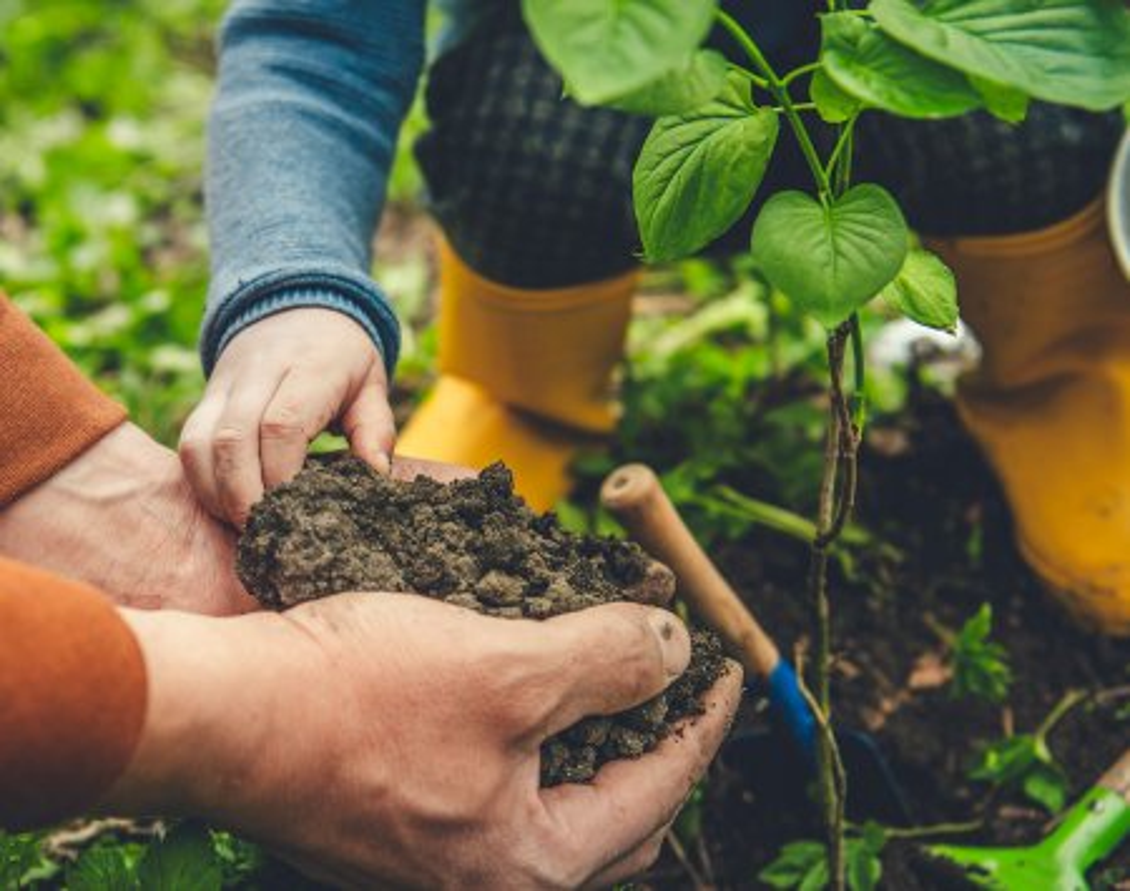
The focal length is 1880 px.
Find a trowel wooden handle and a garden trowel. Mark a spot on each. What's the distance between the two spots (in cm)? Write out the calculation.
Trowel wooden handle: pixel (686, 563), depth ≈ 79.6 cm
Garden trowel: pixel (757, 658), depth ≈ 82.7 cm
Difference in the image plane ≈ 5.5 cm
Depth difference = 82.7 - 79.6 = 3.1 cm
Total distance = sqrt(difference in the image plane^2 + depth difference^2) = sqrt(5.5^2 + 3.1^2) = 6.3 cm
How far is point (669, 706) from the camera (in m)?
0.742
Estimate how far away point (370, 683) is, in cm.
66.0
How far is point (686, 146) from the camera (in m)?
0.650
